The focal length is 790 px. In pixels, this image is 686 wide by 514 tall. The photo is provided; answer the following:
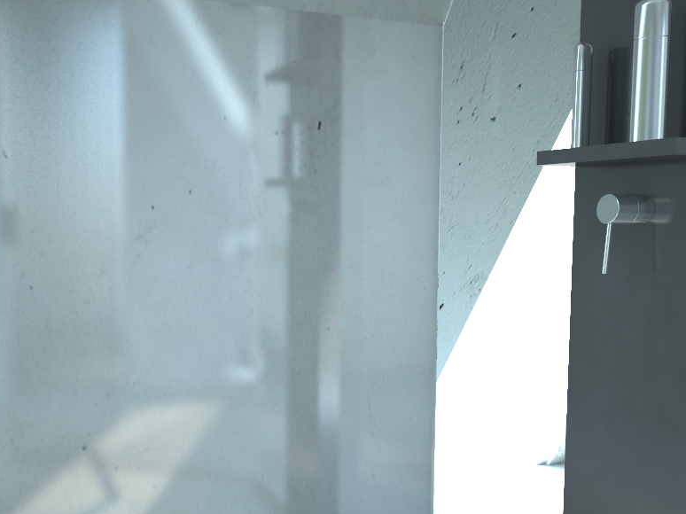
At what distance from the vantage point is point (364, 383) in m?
1.60

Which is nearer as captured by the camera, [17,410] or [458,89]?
[17,410]

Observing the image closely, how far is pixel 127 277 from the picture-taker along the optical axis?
139 cm

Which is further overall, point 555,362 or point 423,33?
point 423,33

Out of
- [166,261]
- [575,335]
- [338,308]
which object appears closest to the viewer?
[575,335]

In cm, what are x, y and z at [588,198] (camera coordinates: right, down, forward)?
(36, -8, 115)

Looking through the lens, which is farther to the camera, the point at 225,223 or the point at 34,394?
the point at 225,223

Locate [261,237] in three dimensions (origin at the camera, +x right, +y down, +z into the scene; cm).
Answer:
(-15, -4, 149)

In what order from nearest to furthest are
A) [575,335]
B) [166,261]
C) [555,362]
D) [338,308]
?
[575,335]
[555,362]
[166,261]
[338,308]

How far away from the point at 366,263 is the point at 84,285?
549 mm

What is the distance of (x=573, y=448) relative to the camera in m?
1.19

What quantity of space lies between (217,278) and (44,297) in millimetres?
307

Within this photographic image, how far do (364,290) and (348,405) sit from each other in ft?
0.78

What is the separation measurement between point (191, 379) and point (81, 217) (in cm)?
36

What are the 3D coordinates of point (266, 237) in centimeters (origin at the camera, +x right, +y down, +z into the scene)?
(-15, -4, 149)

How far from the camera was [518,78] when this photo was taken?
140 centimetres

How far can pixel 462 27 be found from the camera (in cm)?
156

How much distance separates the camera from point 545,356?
52.8 inches

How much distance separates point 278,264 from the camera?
4.95 ft

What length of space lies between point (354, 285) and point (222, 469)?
1.45 ft

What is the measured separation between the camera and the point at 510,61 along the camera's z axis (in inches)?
55.8

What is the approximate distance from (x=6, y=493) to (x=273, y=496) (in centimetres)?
49

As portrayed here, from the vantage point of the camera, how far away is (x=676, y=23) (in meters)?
1.01
